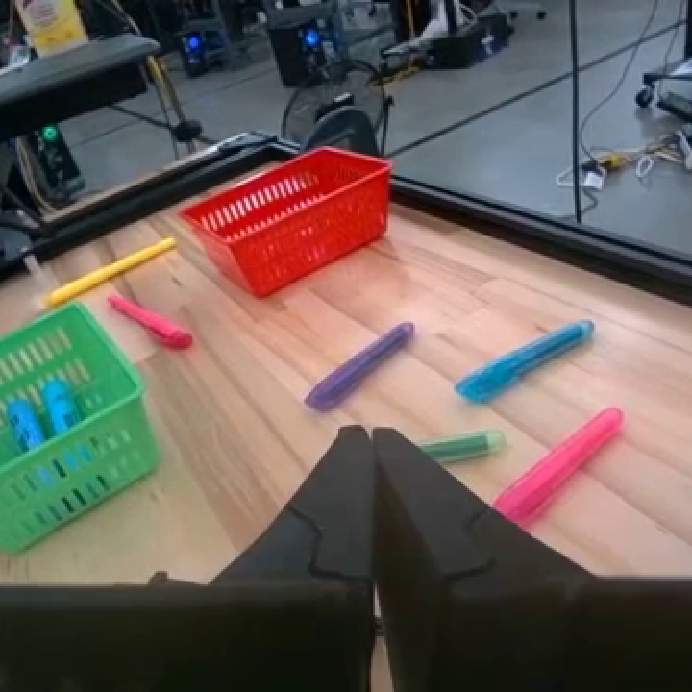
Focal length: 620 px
**When the purple marker at pixel (329, 393) is pulled away from the pink marker at pixel (521, 502), which side of the purple marker at pixel (329, 393) goes first, right or left?**
Left

**If the wrist rolled 180 degrees so the camera is upside down, would the pink marker at pixel (521, 502) show up to the right or left of the purple marker at pixel (329, 393)?**
Left

**If fog creeps into the image from the top edge, which of the pink marker at pixel (521, 502) or the purple marker at pixel (329, 393) is swallowed first?**
The purple marker

